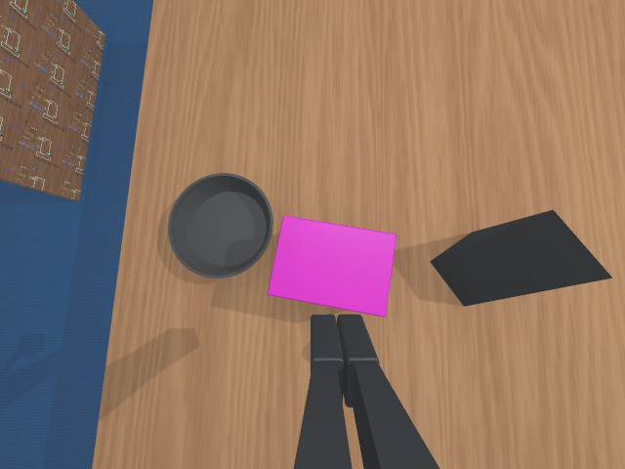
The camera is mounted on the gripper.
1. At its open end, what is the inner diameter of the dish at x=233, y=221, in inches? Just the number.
3.4
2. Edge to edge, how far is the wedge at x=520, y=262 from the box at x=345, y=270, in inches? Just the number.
1.9
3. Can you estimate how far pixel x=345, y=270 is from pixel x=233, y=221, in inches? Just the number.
4.8
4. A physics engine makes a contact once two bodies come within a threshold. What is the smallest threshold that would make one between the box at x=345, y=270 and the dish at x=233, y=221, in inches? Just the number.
0.6
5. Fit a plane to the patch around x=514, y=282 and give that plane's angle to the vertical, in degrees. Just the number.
29
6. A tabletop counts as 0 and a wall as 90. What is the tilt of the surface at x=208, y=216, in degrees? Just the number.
0
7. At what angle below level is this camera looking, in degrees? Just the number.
81
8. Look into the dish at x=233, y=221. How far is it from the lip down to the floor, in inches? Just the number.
0.8
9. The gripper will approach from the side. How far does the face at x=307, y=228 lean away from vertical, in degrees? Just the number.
90
